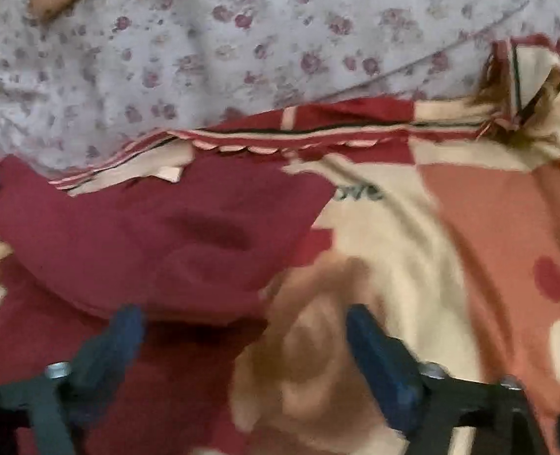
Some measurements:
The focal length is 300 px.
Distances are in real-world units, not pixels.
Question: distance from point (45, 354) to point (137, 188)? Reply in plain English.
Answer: The real-world distance between point (45, 354) and point (137, 188) is approximately 223 mm.

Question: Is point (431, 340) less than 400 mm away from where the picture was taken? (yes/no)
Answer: yes

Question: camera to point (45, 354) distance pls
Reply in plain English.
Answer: Point (45, 354) sits 187 mm from the camera.

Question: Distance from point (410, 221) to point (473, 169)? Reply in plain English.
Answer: The distance from point (473, 169) to point (410, 221) is 101 mm.

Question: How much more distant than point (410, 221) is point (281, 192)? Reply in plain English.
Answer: Point (281, 192) is farther from the camera than point (410, 221) by 46 mm.

